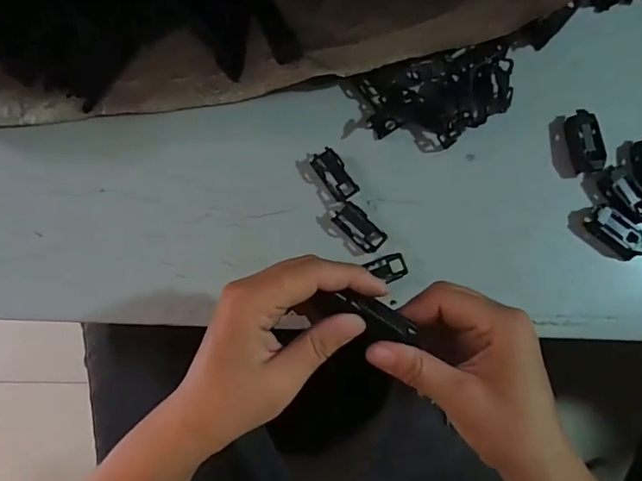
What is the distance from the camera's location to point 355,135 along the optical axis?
37.1 centimetres

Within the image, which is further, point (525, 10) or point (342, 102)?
point (342, 102)

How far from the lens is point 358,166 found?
14.62 inches

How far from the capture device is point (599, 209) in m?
0.37

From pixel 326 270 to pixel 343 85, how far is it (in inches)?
7.32

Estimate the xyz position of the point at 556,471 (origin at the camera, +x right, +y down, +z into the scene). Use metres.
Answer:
(0.116, 0.114, 0.240)

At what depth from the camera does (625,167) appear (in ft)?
1.26

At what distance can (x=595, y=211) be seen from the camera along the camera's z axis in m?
0.37

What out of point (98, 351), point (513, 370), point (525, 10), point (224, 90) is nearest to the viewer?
point (513, 370)

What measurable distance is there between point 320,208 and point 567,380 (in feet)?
2.92

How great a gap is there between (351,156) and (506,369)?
0.20m

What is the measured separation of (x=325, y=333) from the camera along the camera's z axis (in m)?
0.25

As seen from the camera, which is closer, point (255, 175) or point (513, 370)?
point (513, 370)

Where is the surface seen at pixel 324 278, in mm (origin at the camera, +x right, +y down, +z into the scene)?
(1, 19, 244)

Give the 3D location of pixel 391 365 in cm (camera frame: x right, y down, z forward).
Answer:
(3.7, 6.7, 25.8)

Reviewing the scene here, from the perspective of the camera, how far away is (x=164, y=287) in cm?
33.8

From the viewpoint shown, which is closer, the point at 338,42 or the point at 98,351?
the point at 338,42

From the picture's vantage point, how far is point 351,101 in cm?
37.4

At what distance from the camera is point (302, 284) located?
0.24 meters

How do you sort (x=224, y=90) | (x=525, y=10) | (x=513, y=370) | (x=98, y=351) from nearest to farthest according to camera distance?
(x=513, y=370), (x=525, y=10), (x=224, y=90), (x=98, y=351)

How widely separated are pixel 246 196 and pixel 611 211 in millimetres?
276

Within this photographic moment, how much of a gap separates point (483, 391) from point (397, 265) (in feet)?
0.40

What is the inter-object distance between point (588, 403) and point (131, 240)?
0.98m
